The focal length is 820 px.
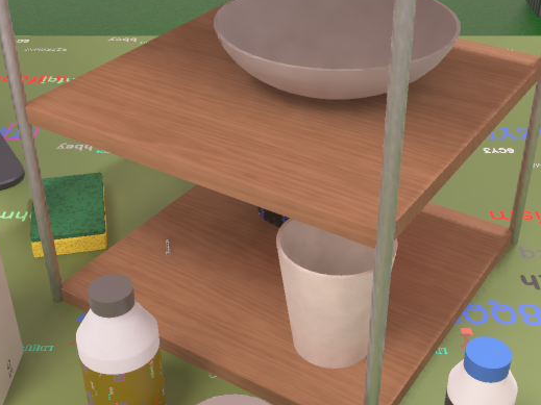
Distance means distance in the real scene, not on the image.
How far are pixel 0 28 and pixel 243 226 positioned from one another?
30.9 cm

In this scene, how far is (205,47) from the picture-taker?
720 millimetres

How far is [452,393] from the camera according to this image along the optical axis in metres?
0.55

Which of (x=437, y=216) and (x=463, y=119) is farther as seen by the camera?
(x=437, y=216)

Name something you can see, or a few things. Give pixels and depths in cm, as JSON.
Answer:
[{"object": "cup", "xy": [326, 299], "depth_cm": 58.9}, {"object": "sponge", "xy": [73, 214], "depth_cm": 80.1}, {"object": "bottle", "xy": [121, 365], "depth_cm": 54.8}]

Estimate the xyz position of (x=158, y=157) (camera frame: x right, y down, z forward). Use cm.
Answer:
(-7.7, -3.1, 56.6)

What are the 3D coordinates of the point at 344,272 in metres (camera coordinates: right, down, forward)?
(0.061, 0.057, 0.669)

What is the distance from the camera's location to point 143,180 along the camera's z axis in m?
0.90

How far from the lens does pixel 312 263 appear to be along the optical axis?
2.176 ft

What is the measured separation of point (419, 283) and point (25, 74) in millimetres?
673

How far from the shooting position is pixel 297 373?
2.087 ft

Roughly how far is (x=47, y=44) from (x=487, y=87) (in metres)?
0.78

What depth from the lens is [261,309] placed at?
69.9cm

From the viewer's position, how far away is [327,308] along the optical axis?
1.953 ft

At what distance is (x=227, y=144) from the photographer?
0.57m

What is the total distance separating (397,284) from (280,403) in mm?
167

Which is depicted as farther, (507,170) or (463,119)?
(507,170)

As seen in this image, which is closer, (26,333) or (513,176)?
(26,333)
